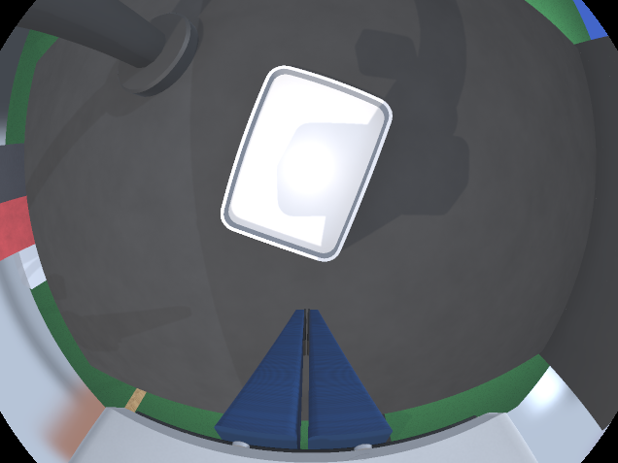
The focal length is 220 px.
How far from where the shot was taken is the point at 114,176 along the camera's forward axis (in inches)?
6.59

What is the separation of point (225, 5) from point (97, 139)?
7.77 inches

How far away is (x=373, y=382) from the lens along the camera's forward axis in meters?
0.24

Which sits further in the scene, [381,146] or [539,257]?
[539,257]

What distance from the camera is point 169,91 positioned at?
5.80 inches

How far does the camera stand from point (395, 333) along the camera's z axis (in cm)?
21.6

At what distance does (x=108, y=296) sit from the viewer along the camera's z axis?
0.21 meters

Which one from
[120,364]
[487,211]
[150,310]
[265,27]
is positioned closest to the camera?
[265,27]

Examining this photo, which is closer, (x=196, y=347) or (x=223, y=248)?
(x=223, y=248)

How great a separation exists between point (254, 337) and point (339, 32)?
1.010 feet

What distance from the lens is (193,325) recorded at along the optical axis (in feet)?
0.71

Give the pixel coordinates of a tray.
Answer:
(304,162)

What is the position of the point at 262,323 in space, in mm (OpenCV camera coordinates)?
(-47, 94, 211)

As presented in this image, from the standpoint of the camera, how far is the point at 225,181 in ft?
0.56

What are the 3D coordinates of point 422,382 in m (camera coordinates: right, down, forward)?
(0.169, 0.227, 0.249)

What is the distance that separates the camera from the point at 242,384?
0.803 feet

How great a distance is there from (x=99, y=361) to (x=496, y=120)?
0.76 m

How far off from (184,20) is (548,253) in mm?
524
